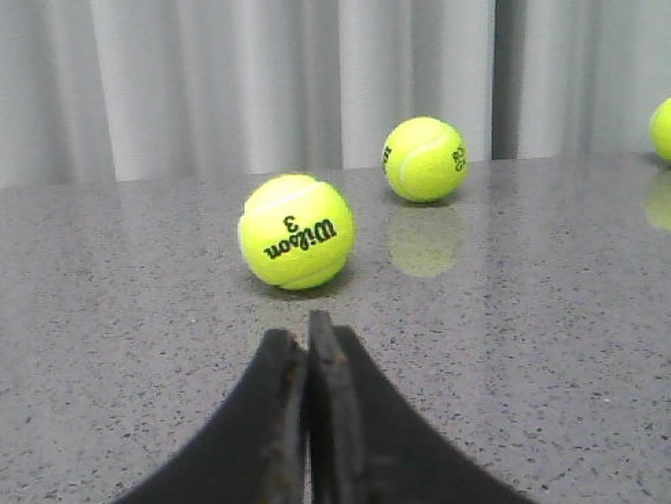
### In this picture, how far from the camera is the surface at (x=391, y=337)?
The camera is 34.0 centimetres from the surface at (x=391, y=337).

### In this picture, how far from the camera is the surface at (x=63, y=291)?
The camera is 41.3 centimetres from the surface at (x=63, y=291).

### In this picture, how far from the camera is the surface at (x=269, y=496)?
The camera is 6.8 centimetres from the surface at (x=269, y=496).

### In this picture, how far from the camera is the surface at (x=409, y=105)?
The camera is 67.1 centimetres from the surface at (x=409, y=105).

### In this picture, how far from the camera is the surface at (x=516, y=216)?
The camera is 50.3 centimetres from the surface at (x=516, y=216).

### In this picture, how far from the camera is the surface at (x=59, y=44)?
The camera is 62.8 centimetres from the surface at (x=59, y=44).

